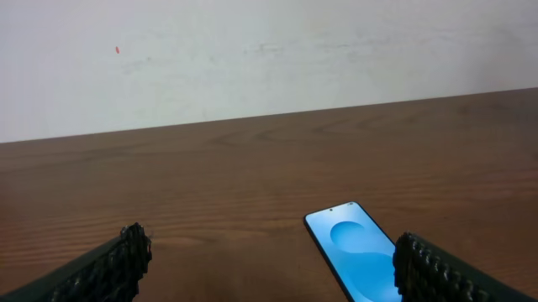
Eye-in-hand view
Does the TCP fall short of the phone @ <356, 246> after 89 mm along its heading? Yes.
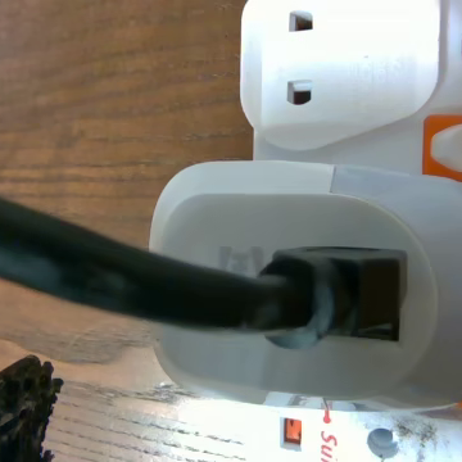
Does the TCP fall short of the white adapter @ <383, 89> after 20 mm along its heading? Yes.
